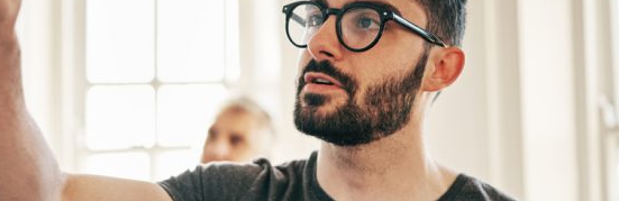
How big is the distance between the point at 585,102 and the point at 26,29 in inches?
52.7

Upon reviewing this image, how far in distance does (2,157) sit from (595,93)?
187 centimetres

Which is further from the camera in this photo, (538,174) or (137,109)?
(137,109)

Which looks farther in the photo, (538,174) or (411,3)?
(538,174)

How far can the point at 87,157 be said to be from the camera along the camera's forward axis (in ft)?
9.77

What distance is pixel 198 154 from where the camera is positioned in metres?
2.99

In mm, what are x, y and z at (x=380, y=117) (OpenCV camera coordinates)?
(91, 22, 1410)

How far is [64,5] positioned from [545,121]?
1293 millimetres

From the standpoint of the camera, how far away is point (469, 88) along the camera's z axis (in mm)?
2561

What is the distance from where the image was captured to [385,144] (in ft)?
4.69

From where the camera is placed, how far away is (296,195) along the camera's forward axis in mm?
1390

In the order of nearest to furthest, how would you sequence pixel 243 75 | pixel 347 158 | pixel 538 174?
pixel 347 158 < pixel 538 174 < pixel 243 75

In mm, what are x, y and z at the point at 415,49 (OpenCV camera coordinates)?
(145, -69, 1497)

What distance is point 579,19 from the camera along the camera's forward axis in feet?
8.35

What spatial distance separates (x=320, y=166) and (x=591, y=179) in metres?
1.30

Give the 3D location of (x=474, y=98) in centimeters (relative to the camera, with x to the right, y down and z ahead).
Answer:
(39, -1, 256)

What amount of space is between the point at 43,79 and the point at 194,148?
46 centimetres

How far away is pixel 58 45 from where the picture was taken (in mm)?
2895

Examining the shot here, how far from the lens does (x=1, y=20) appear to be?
88cm

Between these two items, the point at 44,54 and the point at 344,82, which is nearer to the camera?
the point at 344,82

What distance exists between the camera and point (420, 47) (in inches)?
59.3

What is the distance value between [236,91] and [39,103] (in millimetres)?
538

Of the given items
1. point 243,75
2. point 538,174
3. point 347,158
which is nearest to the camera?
point 347,158
